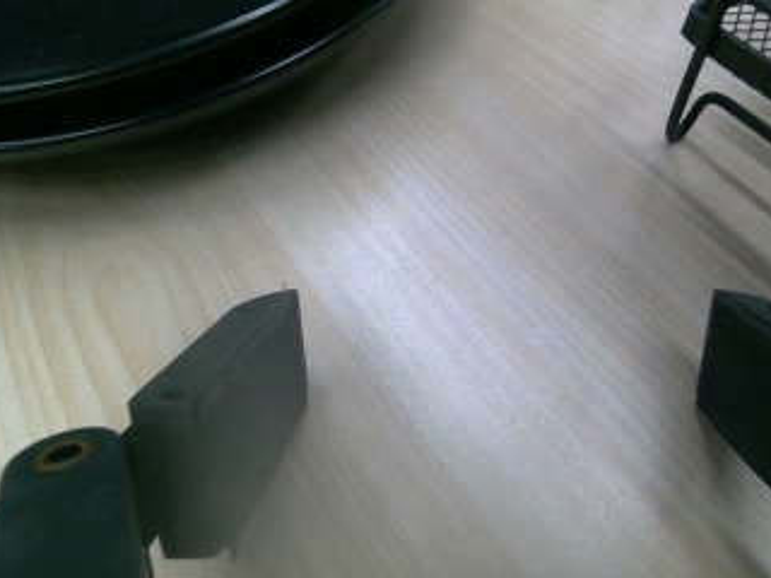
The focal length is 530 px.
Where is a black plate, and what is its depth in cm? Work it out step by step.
Location: (73, 111)
Edge pixels: (161, 47), (178, 124)
Size in pixels = sqrt((178 - 161)^2 + (124 - 47)^2) = 79 px
Actual size ≈ 1.5 cm
Depth = focal length * actual size / size in pixels = 530 * 1.5 / 79 = 10.1 cm
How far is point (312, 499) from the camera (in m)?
0.094
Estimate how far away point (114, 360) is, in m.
0.107
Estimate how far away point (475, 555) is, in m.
0.089
